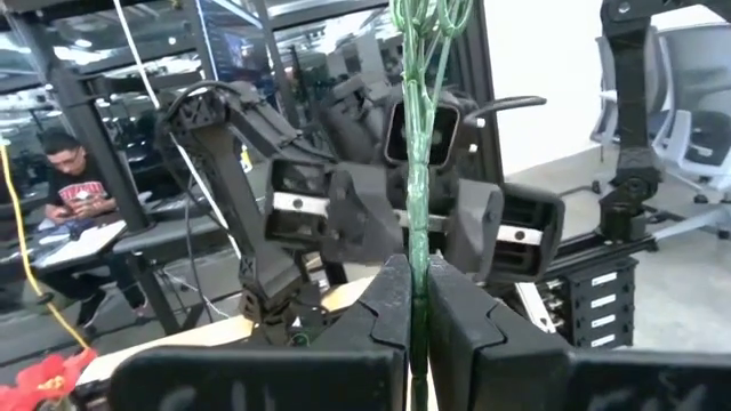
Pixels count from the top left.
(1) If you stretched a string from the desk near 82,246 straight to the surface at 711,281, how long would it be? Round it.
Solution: 2.8 meters
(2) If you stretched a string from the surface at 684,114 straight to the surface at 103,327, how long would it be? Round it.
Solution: 3.3 meters
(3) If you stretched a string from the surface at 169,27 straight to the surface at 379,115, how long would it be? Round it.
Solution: 3.3 meters
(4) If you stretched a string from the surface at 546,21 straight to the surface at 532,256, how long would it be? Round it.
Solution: 3.3 meters
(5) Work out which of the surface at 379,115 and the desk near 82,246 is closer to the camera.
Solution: the surface at 379,115
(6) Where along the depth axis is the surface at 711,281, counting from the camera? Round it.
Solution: 1.7 meters
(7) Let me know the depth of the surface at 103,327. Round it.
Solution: 2.1 meters
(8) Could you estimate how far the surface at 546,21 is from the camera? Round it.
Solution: 2.9 meters
